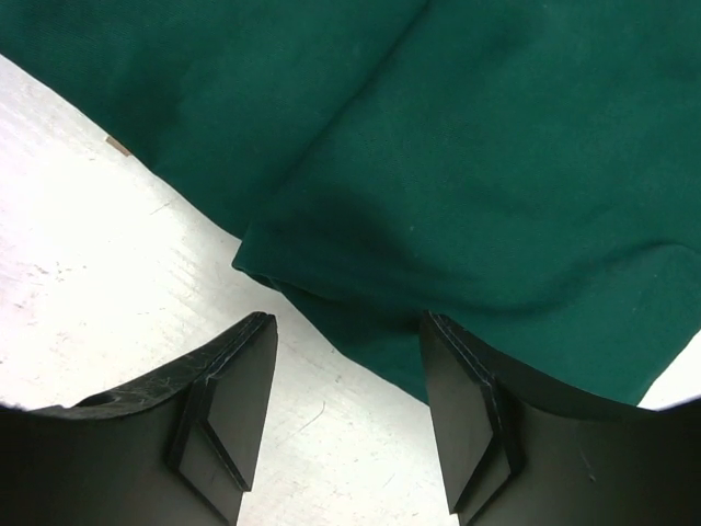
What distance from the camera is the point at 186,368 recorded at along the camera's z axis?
91mm

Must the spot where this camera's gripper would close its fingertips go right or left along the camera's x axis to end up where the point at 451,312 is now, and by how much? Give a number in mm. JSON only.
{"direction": "right", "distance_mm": 44}

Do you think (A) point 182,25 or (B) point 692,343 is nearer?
(A) point 182,25

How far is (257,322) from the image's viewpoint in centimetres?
12.6

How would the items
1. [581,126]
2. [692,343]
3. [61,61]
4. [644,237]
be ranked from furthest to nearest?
[692,343] > [644,237] > [581,126] > [61,61]

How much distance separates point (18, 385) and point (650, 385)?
11.74 inches

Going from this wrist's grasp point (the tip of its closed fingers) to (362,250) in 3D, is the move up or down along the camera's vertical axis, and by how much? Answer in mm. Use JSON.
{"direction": "up", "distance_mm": 23}

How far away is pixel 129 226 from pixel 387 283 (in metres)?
0.108

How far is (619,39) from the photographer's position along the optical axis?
166 millimetres

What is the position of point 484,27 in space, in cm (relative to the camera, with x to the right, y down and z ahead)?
(4.9, -8.3, 15.2)

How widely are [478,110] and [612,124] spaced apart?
0.222 feet

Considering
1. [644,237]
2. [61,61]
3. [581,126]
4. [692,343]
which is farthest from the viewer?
[692,343]

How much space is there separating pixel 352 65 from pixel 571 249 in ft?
0.395

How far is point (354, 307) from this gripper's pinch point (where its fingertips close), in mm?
9

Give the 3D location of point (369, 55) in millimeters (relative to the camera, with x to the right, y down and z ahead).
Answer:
(8, -80, 167)

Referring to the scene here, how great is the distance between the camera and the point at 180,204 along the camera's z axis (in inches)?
7.03

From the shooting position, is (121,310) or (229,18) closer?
(229,18)

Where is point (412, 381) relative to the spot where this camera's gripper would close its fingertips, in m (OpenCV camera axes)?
(0.028, 0.028, 0.018)

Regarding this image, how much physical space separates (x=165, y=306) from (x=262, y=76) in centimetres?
10.5

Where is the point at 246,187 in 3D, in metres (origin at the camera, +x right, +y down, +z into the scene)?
(-0.040, -0.029, 0.170)

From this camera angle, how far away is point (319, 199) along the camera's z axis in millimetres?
152

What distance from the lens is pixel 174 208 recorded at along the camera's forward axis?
17.9 cm

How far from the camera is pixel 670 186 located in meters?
0.198

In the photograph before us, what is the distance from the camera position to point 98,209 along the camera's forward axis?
0.561 ft

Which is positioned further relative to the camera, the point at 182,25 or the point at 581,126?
the point at 581,126

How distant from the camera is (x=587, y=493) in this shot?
0.054m

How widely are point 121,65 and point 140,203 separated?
5.2 cm
